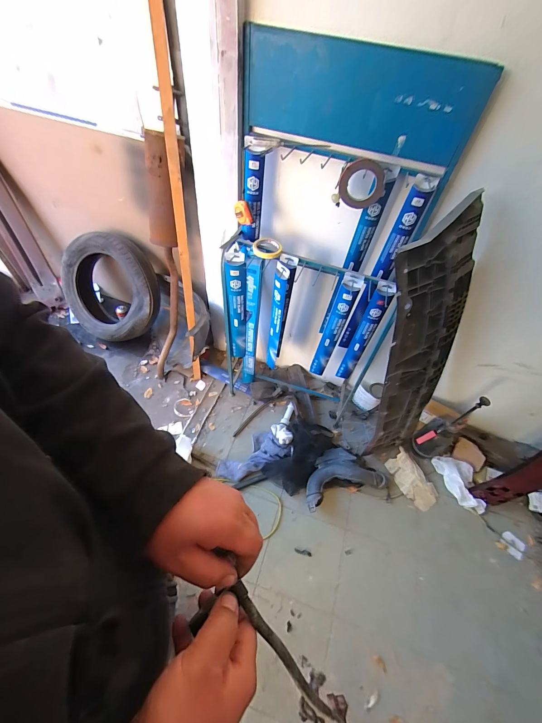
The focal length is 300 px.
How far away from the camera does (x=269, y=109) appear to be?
32.47 inches

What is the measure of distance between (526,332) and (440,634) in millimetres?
1164

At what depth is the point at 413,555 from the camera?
1247mm

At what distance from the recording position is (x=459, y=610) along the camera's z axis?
1137mm

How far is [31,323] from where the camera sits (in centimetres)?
29.4

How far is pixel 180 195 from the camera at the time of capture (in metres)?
1.077

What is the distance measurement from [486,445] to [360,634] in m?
1.046

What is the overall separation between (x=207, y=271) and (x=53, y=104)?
0.832 m

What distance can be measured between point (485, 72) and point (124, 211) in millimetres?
1416

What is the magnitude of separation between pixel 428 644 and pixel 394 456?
0.684m

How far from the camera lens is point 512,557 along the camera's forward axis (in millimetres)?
1260

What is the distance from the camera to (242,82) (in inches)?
32.23

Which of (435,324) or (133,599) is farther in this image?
(435,324)

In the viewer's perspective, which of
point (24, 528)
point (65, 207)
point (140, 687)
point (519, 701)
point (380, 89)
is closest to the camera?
point (24, 528)

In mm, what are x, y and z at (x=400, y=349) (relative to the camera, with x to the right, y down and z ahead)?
(447, -43, 1020)

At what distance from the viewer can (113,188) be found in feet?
4.473

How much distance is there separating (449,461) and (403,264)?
3.690 ft

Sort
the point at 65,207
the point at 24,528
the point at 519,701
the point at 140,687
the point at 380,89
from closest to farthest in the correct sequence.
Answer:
the point at 24,528, the point at 140,687, the point at 380,89, the point at 519,701, the point at 65,207

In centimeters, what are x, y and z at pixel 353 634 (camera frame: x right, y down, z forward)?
(30.3, 99.8, 108.4)

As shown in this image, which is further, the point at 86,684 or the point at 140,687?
the point at 140,687

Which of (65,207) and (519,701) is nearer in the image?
(519,701)

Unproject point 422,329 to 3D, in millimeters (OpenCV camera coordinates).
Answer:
(502, -106, 980)

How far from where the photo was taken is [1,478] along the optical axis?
0.597ft
